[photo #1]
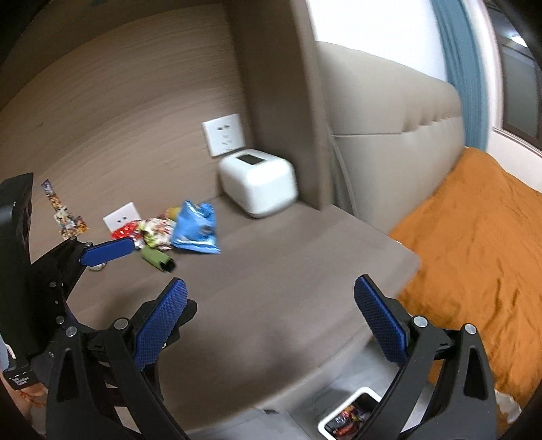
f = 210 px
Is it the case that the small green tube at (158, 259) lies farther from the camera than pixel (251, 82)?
No
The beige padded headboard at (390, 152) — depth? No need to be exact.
51cm
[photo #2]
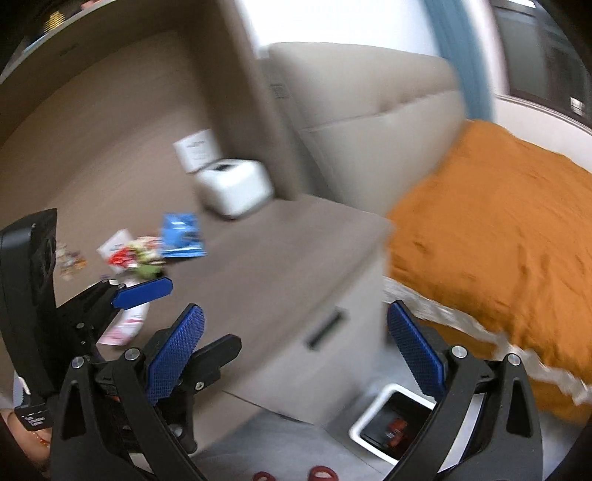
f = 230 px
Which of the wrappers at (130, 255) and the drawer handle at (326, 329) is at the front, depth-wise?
The drawer handle
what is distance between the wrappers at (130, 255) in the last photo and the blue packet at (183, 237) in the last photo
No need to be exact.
16cm
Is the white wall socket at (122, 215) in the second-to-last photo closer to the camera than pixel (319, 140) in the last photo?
Yes
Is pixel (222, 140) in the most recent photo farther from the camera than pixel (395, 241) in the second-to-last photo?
Yes
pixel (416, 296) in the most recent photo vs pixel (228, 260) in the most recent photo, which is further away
Pixel (416, 296) in the most recent photo
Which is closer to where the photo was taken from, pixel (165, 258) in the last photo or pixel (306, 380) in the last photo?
Pixel (306, 380) in the last photo
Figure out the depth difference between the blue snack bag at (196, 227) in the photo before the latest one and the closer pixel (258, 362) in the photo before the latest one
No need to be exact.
13cm
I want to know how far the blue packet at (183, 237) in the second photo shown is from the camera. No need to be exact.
38cm
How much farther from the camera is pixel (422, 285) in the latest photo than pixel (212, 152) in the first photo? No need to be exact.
10cm
